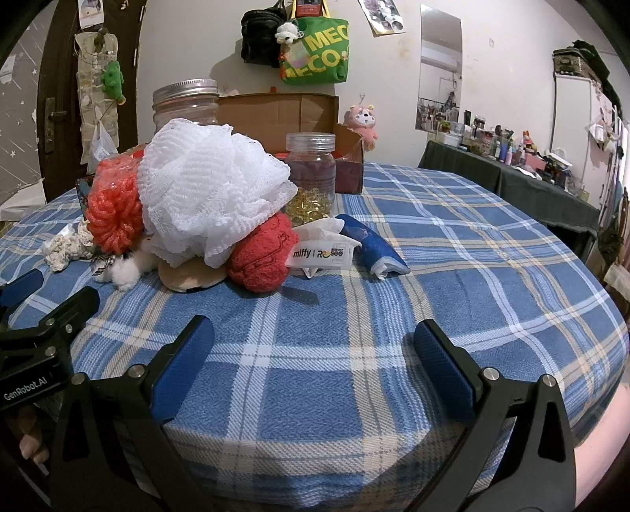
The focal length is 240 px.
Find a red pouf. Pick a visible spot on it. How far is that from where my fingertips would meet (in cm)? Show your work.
Where the fingertips would meet: pixel (314, 318), depth ~ 12.9 cm
Red pouf: pixel (256, 262), depth ~ 12.4 cm
Ahead = object depth - fingertip depth = 12.4 - 12.9 = -0.5 cm
Right of the fingertips ~ -3.0 cm
Down from the fingertips ~ -3.1 cm
Distance = sqrt(ahead**2 + right**2 + down**2) = sqrt((-0.5)**2 + (-3.0)**2 + (-3.1)**2) = 4.3 cm
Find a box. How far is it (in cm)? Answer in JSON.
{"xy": [265, 116], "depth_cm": 45.6}
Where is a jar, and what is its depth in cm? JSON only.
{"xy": [191, 100], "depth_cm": 13.7}
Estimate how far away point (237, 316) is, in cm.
11.8
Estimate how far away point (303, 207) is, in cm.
20.0
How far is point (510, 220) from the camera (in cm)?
24.4
